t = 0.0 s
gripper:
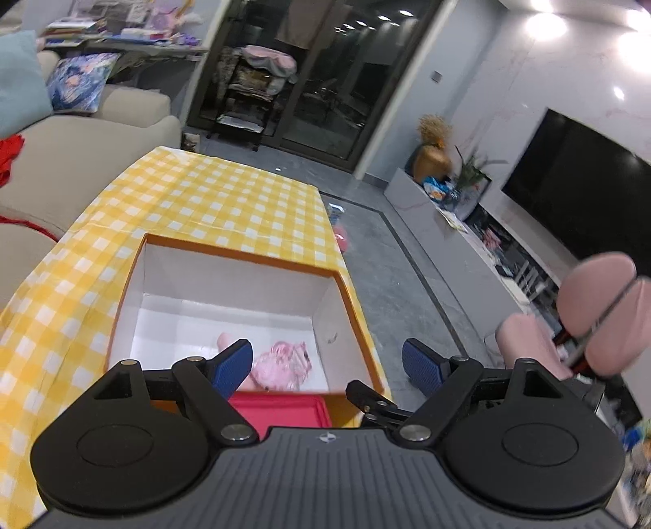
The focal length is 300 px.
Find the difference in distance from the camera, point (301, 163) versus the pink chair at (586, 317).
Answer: 173.1 centimetres
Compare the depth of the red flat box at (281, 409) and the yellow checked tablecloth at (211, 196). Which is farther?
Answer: the yellow checked tablecloth
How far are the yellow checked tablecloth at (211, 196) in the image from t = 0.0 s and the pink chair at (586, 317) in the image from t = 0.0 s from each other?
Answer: 125.7 centimetres
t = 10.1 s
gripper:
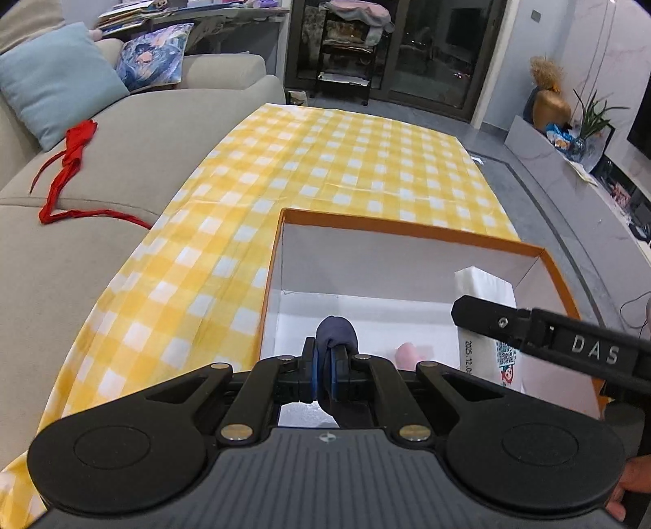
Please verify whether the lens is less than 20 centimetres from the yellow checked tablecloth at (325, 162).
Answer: no
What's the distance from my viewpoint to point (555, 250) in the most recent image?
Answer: 117.8 centimetres
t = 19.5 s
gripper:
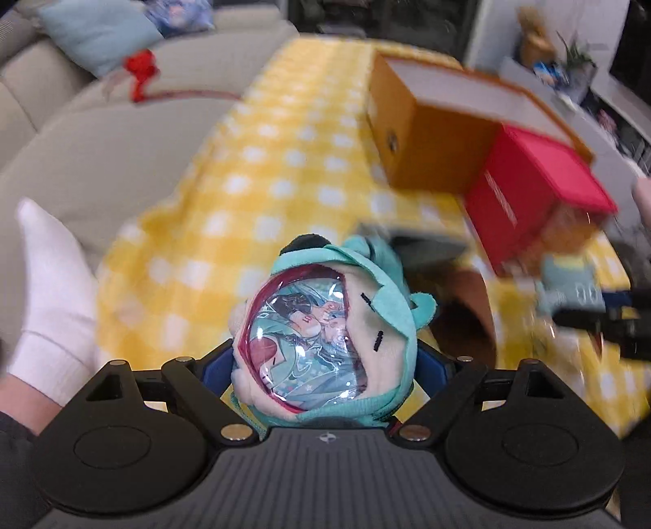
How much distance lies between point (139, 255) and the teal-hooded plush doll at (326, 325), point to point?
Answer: 20.5 centimetres
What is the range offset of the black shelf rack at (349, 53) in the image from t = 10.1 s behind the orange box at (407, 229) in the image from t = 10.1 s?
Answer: 152.0 centimetres
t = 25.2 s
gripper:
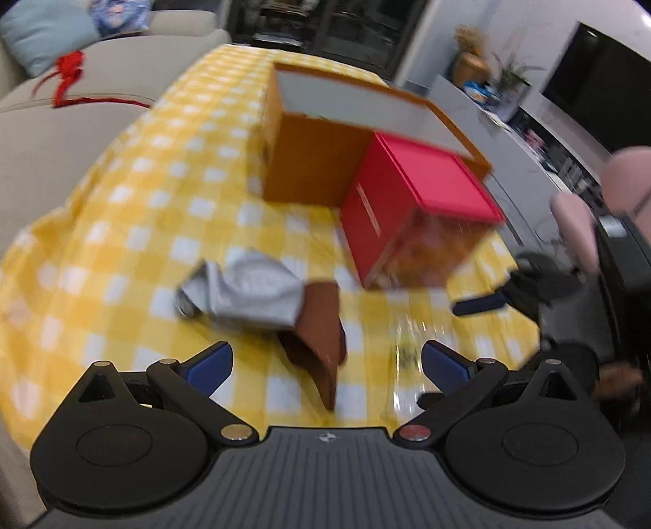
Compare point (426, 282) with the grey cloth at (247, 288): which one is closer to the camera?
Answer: the grey cloth at (247, 288)
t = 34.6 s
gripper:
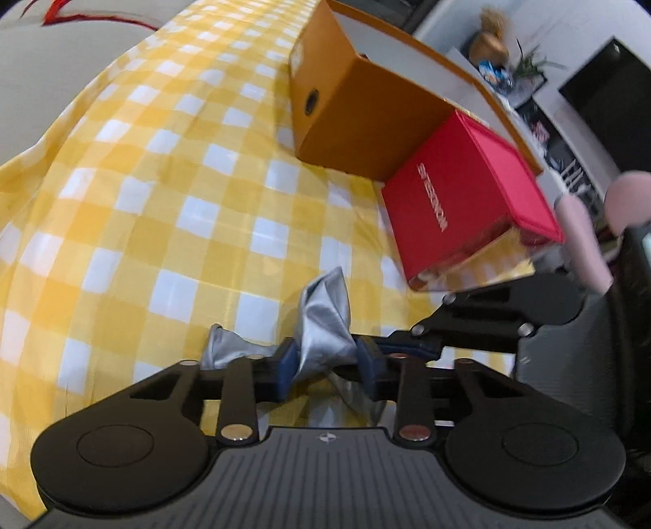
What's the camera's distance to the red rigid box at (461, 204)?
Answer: 21.3 centimetres
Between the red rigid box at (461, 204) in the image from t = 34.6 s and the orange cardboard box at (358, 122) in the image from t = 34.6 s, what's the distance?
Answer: 10.7 centimetres
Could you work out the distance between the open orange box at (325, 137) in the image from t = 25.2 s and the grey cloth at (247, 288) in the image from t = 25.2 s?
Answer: 16.7 centimetres
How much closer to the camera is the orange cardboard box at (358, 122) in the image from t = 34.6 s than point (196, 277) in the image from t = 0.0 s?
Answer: 18.0 centimetres
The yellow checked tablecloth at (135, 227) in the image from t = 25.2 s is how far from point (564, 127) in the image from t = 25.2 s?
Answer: 217.0 centimetres
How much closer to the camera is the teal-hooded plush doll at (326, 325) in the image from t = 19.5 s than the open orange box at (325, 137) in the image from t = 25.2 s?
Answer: 15.7 centimetres
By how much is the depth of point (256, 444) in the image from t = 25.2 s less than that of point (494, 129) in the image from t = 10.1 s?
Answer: 211.5 centimetres
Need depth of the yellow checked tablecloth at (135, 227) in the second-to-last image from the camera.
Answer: 26.8 centimetres
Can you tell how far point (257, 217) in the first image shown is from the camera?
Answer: 72.2 centimetres
